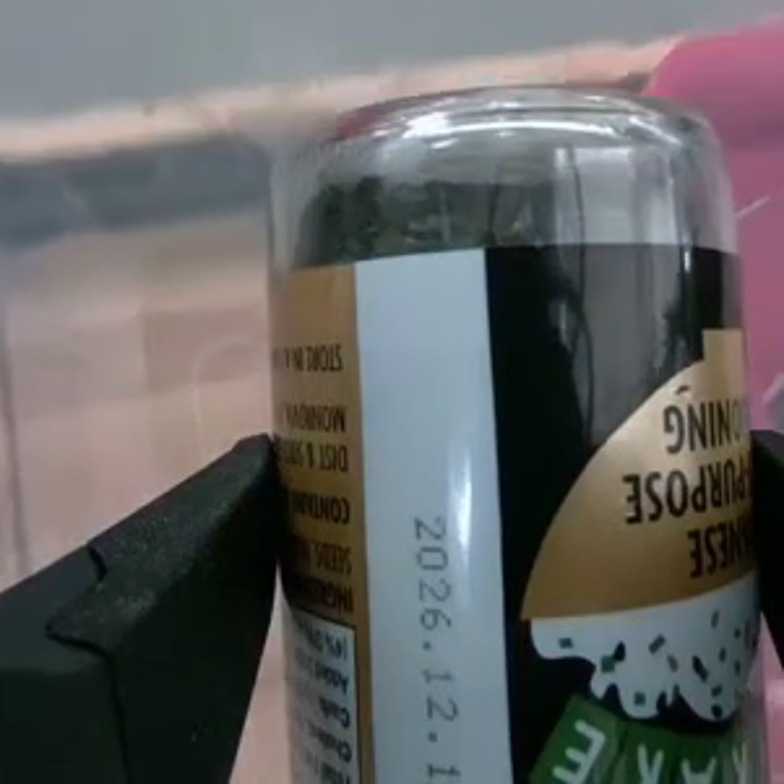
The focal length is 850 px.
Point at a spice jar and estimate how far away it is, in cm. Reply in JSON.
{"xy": [496, 420], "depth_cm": 8.2}
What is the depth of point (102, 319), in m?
0.256
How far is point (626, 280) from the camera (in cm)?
8.5
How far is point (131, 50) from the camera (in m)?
0.280
